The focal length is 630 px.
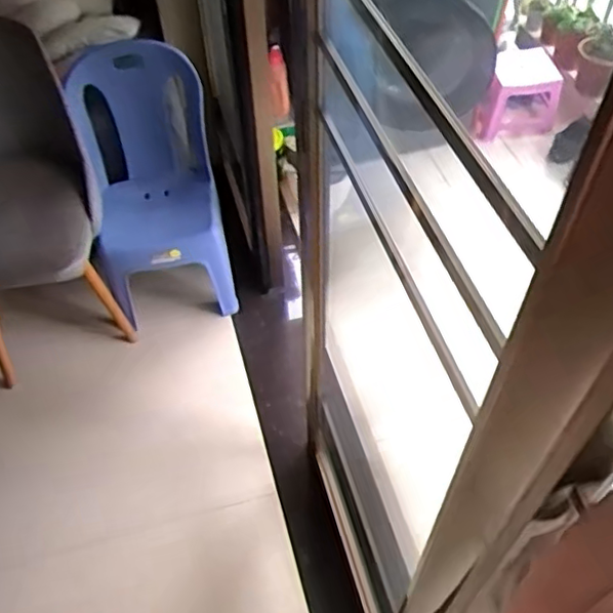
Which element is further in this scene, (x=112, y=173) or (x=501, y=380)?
(x=112, y=173)

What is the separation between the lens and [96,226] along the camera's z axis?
159.2 cm

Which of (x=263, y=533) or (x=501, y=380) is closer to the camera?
(x=501, y=380)

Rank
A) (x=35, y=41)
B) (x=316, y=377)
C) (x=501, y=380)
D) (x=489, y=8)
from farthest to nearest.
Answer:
(x=489, y=8) → (x=35, y=41) → (x=316, y=377) → (x=501, y=380)

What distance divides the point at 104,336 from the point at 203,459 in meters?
0.50

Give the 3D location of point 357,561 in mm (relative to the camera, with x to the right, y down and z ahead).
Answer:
(116, 582, 1435)

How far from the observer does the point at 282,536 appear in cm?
151.0

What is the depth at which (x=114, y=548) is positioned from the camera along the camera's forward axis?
1.50 meters

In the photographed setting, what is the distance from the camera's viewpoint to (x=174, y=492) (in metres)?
1.58

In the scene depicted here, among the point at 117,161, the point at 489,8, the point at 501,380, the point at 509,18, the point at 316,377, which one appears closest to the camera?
the point at 501,380

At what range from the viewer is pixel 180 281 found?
5.985 feet

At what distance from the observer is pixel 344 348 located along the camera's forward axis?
6.215 feet

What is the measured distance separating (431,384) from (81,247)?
1.02 metres

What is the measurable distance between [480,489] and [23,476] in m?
1.41

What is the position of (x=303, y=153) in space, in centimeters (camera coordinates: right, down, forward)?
(-0.3, -20.8, 85.1)

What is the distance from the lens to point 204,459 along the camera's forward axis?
5.345 ft

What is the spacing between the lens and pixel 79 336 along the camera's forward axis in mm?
1862

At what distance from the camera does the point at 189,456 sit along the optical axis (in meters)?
1.65

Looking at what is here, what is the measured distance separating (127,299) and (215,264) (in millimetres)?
273

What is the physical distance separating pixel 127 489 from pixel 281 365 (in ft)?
1.74

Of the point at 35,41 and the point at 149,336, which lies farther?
the point at 149,336

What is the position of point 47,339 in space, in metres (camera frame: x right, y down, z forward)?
(-0.761, 0.098, 1.848)

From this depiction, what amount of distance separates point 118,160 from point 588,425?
5.351ft
